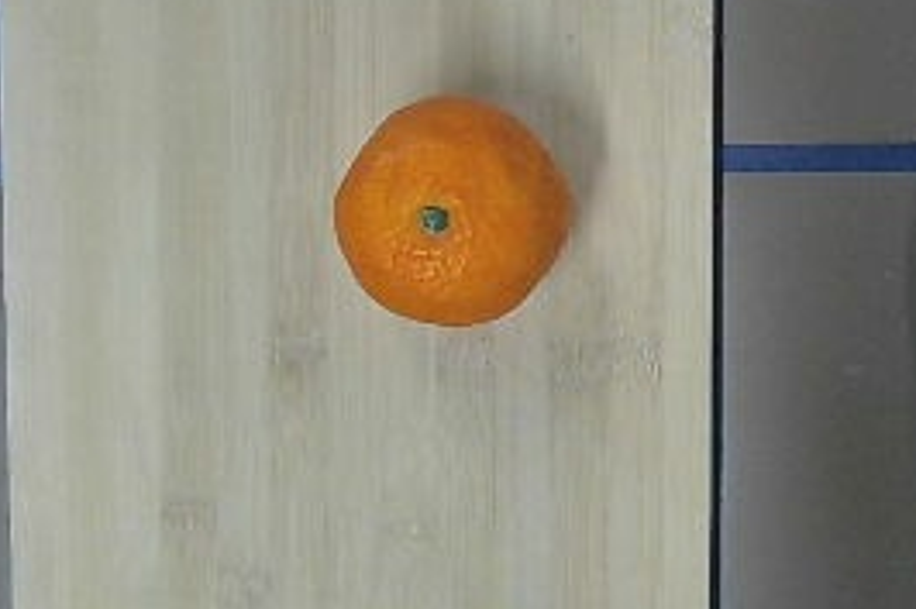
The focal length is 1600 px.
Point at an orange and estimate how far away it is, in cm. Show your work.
Pixel: (456, 208)
Edges: (388, 308), (514, 119)
Span in pixels = √((514 - 388)² + (308 - 119)²) = 227 px
True span ≈ 7.1 cm
Depth = focal length · true span / span in pixels = 1600 · 7.1 / 227 = 50.0 cm
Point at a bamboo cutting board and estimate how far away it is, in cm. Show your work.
Pixel: (259, 462)
Edges: (8, 359), (711, 359)
Span in pixels = 711 - 8 = 703 px
True span ≈ 24.2 cm
Depth = focal length · true span / span in pixels = 1600 · 24.2 / 703 = 55.1 cm
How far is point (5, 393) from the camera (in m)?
0.563
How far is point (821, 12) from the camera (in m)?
0.546
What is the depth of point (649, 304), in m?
0.545
